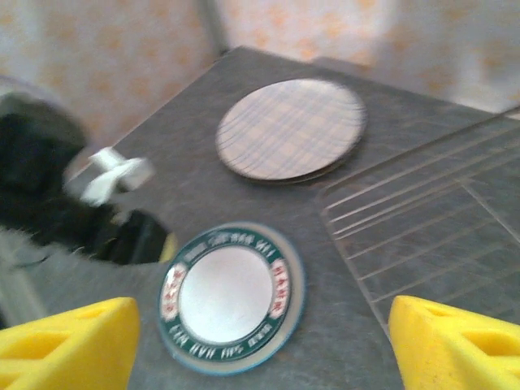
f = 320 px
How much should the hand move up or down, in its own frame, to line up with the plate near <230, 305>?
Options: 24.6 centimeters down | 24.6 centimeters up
24.6 centimeters down
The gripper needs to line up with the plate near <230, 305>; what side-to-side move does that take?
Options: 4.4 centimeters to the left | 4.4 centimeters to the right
4.4 centimeters to the left
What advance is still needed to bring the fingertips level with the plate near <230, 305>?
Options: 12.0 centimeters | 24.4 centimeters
24.4 centimeters
